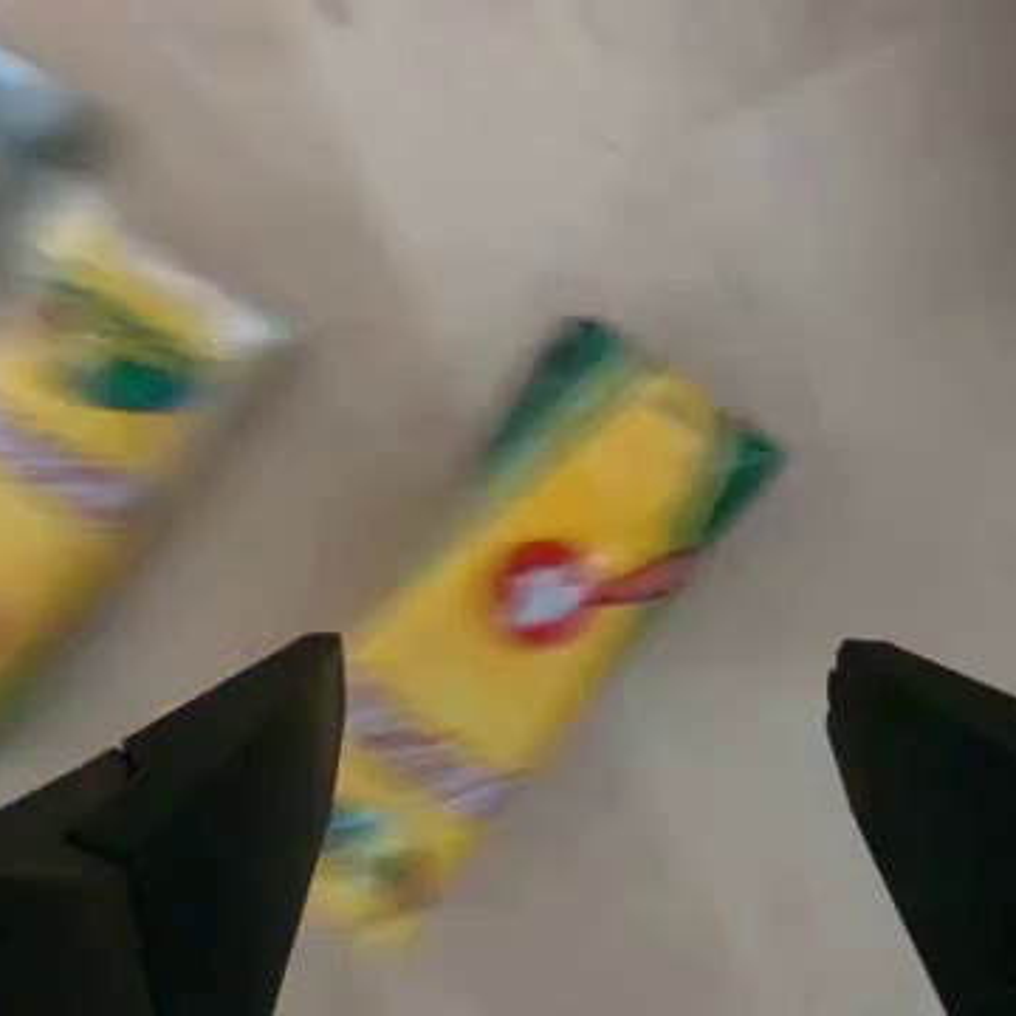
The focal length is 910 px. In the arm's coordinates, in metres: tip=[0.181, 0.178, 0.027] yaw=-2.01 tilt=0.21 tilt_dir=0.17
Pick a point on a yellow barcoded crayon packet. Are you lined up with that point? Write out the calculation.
Yellow barcoded crayon packet: at (622, 469)
Spot straight below the gripper: (584, 625)
Gap right in the image ≈ 0.005 m
Gap up in the image ≈ 0.021 m
Image right, in the arm's axes = (cos(yaw), sin(yaw)) = (cos(-2.01), sin(-2.01)) = (-0.425, -0.905)
Image up, in the arm's axes = (-sin(yaw), cos(yaw)) = (0.905, -0.425)
Move = gap right × image right + gap up × image up = 0.005 × (-0.425, -0.905) + 0.021 × (0.905, -0.425) = (0.017, -0.013) m
Goal = tip + move = (0.181, 0.178) + (0.017, -0.013) = (0.198, 0.165) m
Distance to move = √(0.017² + (-0.013)²) = 0.021 m
Lined up (within 0.02 m)? 0.021 ≥ 0.02, so no
